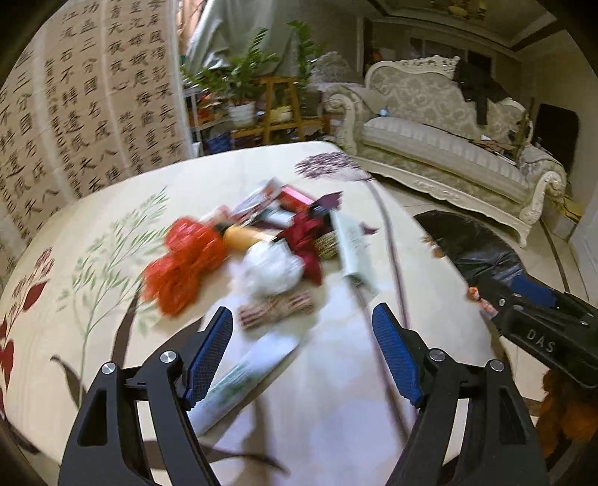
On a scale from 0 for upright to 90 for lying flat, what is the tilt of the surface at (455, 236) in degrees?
22
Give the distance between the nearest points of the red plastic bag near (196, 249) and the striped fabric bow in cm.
4
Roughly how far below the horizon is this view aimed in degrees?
42
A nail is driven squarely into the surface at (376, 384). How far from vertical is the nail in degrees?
0
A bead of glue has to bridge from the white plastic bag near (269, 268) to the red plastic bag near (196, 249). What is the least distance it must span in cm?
3
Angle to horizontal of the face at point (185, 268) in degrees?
56
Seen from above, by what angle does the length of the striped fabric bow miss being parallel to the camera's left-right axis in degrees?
16
